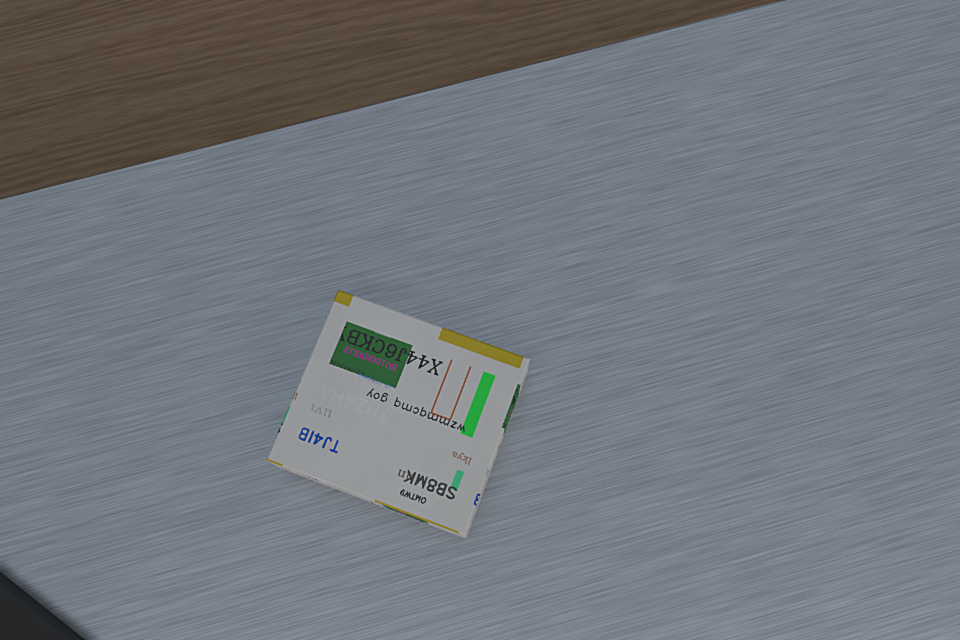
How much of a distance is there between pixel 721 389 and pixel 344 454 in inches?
6.44

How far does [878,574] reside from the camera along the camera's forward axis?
42.6 centimetres

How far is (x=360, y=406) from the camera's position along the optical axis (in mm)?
416

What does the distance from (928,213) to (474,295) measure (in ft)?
0.682

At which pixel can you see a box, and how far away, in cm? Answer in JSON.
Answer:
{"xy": [400, 413], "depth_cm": 41.5}

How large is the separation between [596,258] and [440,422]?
0.351 feet

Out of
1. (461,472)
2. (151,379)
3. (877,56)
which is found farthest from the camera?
(877,56)

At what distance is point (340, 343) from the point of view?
422 mm

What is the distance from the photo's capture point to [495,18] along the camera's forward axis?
1.224 m

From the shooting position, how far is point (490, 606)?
16.68 inches

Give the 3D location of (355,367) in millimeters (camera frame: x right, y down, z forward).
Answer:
(-51, 19, 420)

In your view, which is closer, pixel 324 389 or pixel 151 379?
pixel 324 389

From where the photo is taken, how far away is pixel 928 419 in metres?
0.442

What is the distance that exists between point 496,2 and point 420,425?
0.918 meters

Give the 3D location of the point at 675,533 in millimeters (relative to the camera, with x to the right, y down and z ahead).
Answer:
(82, 89, 430)

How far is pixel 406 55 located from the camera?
1212 mm

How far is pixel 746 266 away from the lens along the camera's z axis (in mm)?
459

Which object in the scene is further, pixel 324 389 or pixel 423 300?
pixel 423 300
